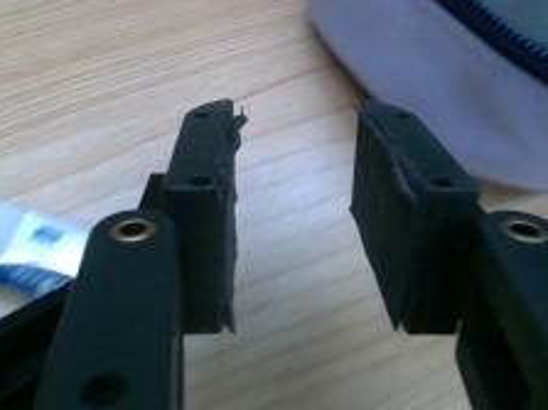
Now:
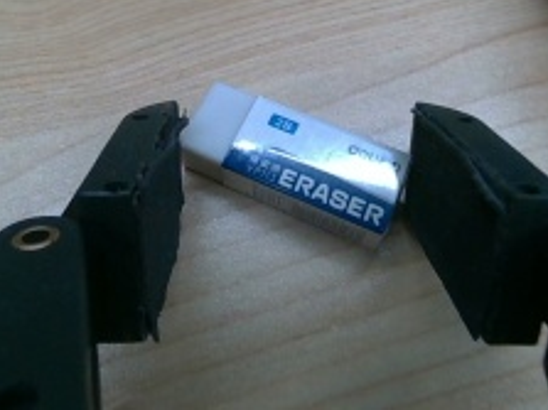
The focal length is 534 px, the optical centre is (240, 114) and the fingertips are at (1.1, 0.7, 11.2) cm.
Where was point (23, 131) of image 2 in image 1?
out of view
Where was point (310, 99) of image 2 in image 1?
[105, 150]
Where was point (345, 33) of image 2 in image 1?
[145, 89]
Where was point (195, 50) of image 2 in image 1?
[13, 113]
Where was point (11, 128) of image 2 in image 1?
out of view
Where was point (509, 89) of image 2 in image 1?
[279, 128]
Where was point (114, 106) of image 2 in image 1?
out of view
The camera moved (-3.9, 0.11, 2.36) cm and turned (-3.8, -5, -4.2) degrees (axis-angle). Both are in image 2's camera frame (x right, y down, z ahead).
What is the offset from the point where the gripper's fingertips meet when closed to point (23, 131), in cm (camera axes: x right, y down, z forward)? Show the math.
Same point in image 1: out of view, so can't triangulate
Depth by eye ≈ 11.8 cm
Right of the camera = (x − centre x) × depth / focal length = (23 − 240) × 11.8 / 534 = -4.8 cm
Down from the camera = (y − centre y) × depth / focal length = (131 − 114) × 11.8 / 534 = 0.4 cm
Offset = (right, down, depth) − fingertips = (-4.8, 0.4, 11.8) − (1.1, 0.7, 11.2) = (-5.9, -0.3, 0.6) cm
Between the fingers? no
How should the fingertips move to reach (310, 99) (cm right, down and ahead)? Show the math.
Same point in image 1: (105, 150)
Lens distortion: small
With the camera's turn undone = (105, 150) rotated by (3.8, 5, 4.2) degrees = (153, 106)
Disparity in x = 153 − 310 = -157 px
Pixels from centre = 153 − 240 = -87 px
Depth = (focal length × move right − pixels from centre × move ahead) / disparity = (534 × (-3.9) − (-87) × 2.36) / (-157) = (-2082.6 − (-205.32)) / (-157) = -1877.28 / (-157) = 12.0 cm
Right of the camera = (x − centre x) × depth / focal length = (310 − 240) × 12.0 / 534 = 1.6 cm
Down from the camera = (y − centre y) × depth / focal length = (99 − 114) × 12.0 / 534 = -0.3 cm
Offset = (right, down, depth) − fingertips = (1.6, -0.3, 12.0) − (1.1, 0.7, 11.2) = (0.5, -1.0, 0.8) cm
Between the fingers? maybe
